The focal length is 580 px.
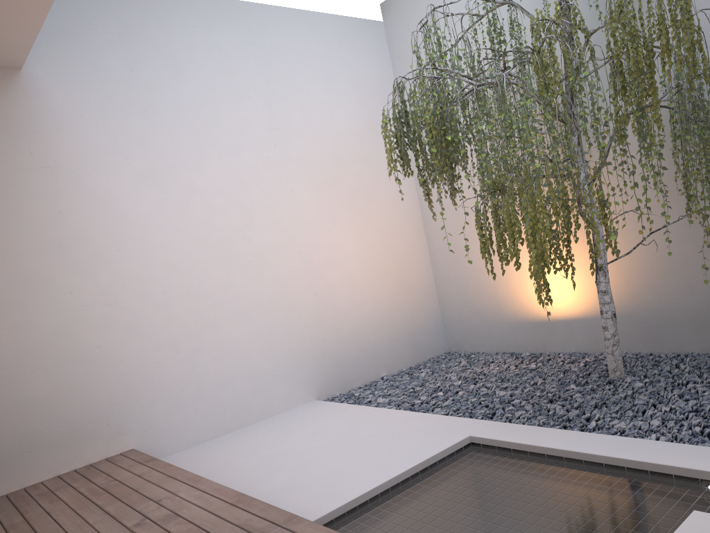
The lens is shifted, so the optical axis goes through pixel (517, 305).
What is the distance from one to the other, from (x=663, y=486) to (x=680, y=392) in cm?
109

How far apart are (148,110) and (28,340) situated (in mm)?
1675

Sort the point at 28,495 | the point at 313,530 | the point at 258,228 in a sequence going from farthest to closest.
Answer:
the point at 258,228
the point at 28,495
the point at 313,530

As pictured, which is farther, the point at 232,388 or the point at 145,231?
the point at 232,388

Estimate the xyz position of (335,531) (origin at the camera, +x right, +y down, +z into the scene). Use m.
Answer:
(-0.65, 0.82, 2.12)

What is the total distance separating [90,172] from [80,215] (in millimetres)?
291

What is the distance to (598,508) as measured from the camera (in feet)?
7.52

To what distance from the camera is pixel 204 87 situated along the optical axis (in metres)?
4.29

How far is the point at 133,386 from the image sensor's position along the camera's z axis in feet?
12.8

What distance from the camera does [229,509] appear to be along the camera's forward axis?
252cm

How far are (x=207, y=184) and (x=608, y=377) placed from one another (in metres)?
3.25

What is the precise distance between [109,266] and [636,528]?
3.73 m

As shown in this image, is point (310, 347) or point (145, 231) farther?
point (310, 347)

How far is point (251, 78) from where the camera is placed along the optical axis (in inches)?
179

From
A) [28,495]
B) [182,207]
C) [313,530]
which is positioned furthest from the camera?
[182,207]

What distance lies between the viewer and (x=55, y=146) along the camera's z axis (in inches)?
143

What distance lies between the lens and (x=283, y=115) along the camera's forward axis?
4.73 metres

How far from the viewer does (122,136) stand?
390 cm

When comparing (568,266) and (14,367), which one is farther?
(14,367)

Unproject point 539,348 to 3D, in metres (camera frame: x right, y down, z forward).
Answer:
(0.19, 0.37, 5.08)

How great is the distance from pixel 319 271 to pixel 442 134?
2279mm

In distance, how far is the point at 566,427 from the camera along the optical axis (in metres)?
3.19

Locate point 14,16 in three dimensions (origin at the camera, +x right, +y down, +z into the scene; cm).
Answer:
(-256, -145, 292)
